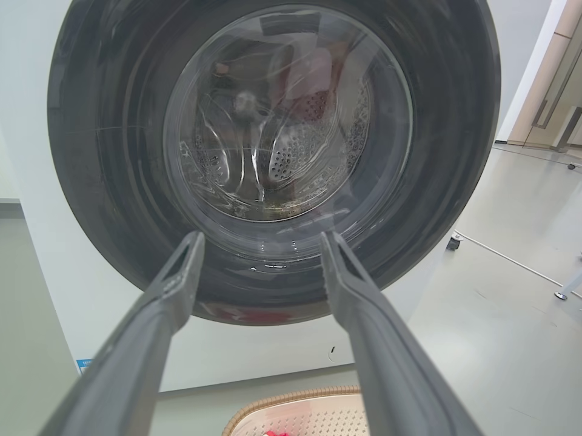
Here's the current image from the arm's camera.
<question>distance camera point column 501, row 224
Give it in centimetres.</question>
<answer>approximately 164.4 cm</answer>
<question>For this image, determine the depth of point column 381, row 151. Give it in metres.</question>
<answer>approximately 0.417 m</answer>
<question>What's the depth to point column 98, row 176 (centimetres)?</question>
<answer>approximately 28.2 cm</answer>
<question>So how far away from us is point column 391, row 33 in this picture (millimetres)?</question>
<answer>approximately 310 mm</answer>
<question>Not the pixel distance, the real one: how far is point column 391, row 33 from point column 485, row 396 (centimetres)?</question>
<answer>approximately 81.4 cm</answer>
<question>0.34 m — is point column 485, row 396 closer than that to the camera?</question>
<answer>nope</answer>
